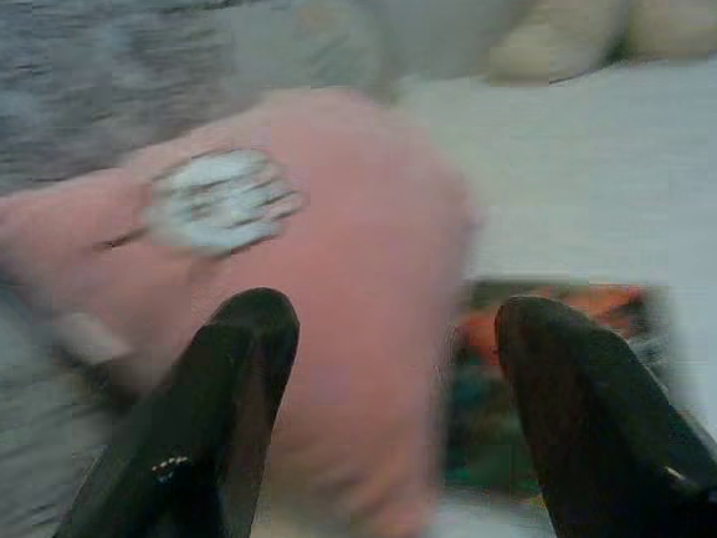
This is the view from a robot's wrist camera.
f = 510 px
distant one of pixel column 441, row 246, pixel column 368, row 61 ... pixel column 368, row 61
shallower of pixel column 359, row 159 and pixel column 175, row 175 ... pixel column 175, row 175
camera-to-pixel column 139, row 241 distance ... 0.245m
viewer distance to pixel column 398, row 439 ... 0.258m
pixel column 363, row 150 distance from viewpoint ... 0.355m
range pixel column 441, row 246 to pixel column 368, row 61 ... 0.693m
